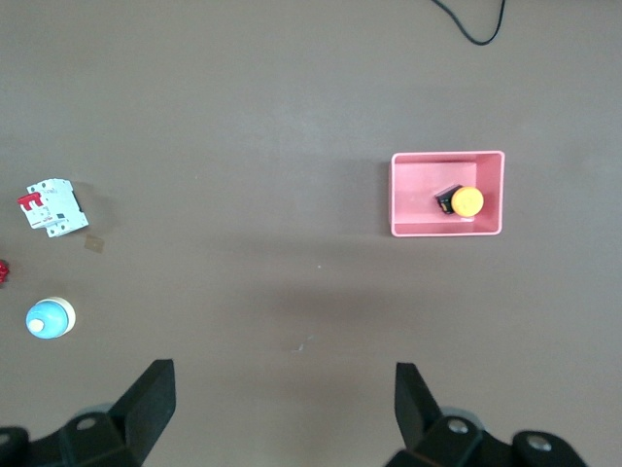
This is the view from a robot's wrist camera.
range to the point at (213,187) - 56.7 cm
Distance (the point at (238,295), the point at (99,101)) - 35.6 cm
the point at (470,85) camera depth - 53.6 cm
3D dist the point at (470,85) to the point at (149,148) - 48.0 cm
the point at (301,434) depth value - 61.9 cm
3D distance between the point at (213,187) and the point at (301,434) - 42.6 cm
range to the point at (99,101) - 55.4 cm
